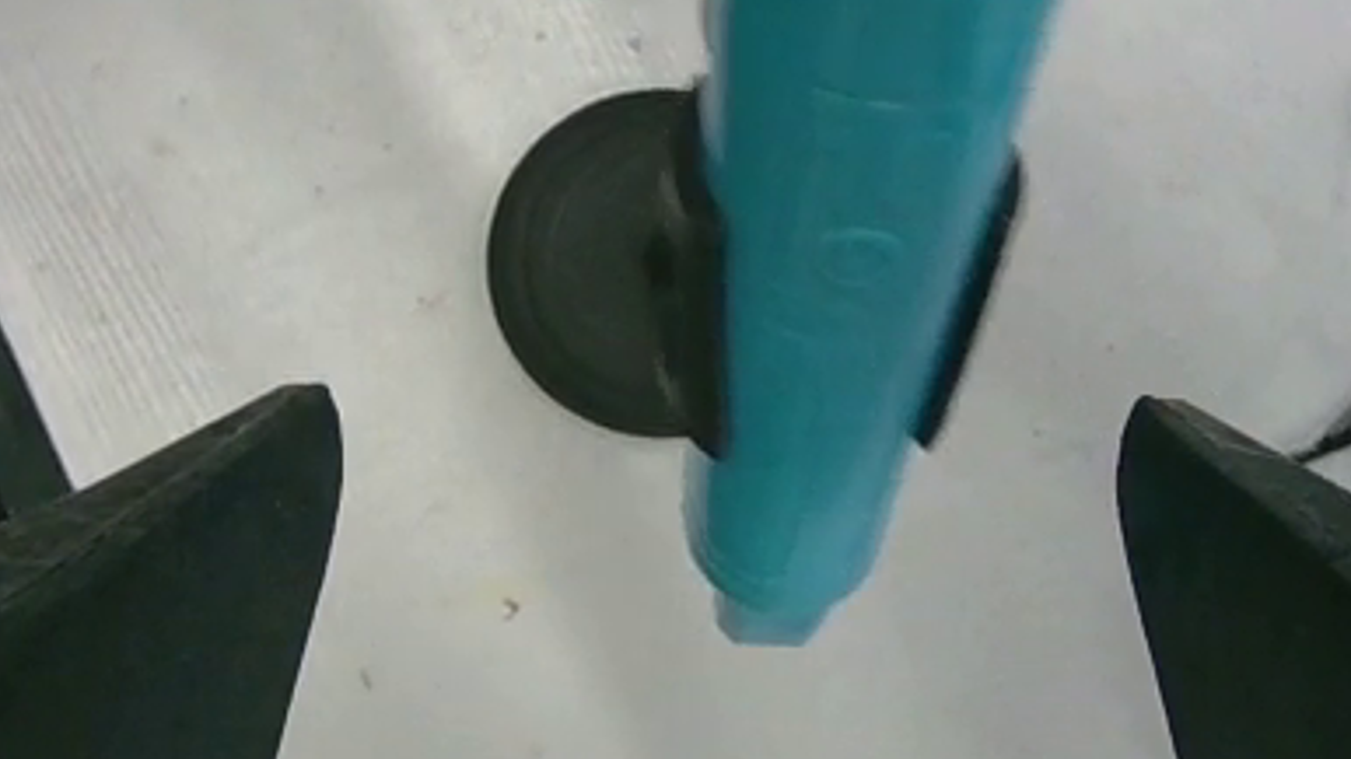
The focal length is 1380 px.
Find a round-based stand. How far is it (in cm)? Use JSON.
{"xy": [579, 204], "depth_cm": 45.1}
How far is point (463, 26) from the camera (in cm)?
46.5
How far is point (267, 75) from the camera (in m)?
0.455
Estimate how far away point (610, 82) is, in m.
0.469
